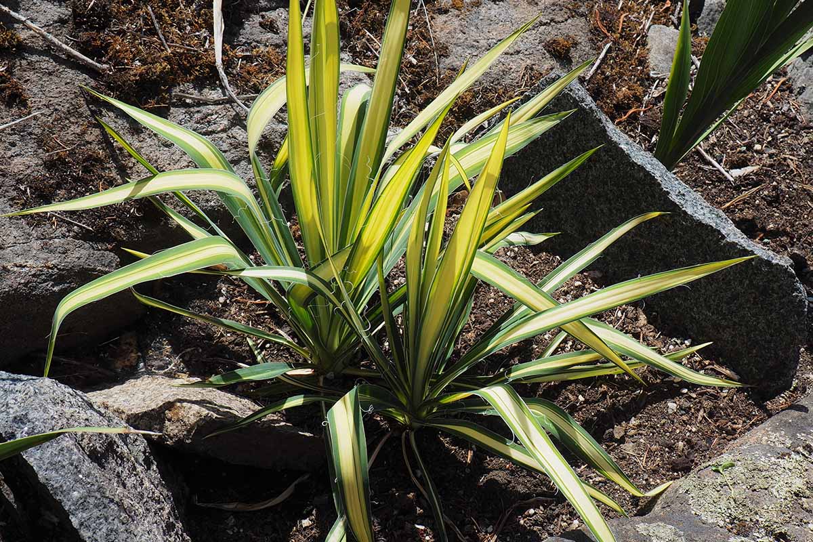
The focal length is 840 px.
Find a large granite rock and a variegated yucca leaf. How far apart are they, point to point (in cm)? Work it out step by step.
Large granite rock: pixel (666, 242), depth ≈ 121.3 cm
Variegated yucca leaf: pixel (585, 309), depth ≈ 91.4 cm
Gap in the image plane ≈ 20.0 cm
Depth gap = 121.3 − 91.4 = 29.9 cm
Distance = √(gap in the image plane² + depth gap²) = √(20.0² + 29.9²) = 36.0 cm
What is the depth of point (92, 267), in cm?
114.9
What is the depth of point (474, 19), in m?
1.46
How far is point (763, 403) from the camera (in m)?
1.20
